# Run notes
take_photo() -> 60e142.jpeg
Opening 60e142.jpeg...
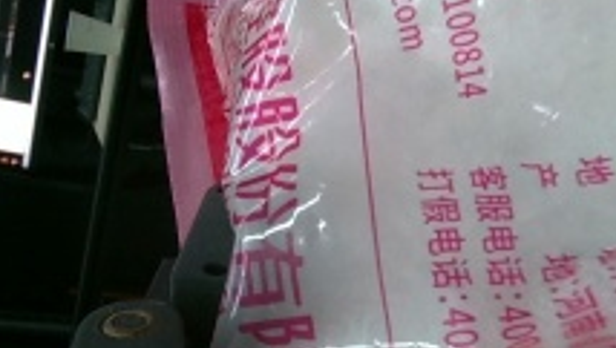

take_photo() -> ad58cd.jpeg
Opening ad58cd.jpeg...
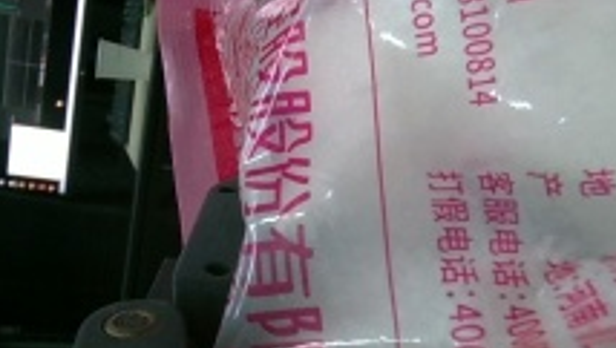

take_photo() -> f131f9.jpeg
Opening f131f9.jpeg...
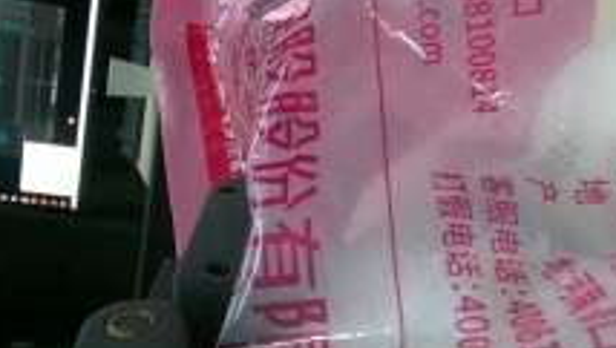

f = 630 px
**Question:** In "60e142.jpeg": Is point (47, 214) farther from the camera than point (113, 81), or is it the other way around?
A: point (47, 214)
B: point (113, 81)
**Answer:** A

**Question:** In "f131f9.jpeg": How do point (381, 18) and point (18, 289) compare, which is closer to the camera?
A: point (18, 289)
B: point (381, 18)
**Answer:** B

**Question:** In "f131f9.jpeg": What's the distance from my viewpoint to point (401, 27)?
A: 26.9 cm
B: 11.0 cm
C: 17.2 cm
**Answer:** B

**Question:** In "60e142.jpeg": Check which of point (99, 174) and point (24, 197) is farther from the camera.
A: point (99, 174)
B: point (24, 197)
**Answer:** B

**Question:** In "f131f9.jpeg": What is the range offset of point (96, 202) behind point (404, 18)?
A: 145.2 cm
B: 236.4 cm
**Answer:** A

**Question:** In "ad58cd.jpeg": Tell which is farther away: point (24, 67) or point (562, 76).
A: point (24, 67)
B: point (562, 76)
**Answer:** A

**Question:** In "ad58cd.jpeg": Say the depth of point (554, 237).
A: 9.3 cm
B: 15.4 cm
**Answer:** A

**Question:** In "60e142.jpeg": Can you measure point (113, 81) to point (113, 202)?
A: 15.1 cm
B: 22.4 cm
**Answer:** B

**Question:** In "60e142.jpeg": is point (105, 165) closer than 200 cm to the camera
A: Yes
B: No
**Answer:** A

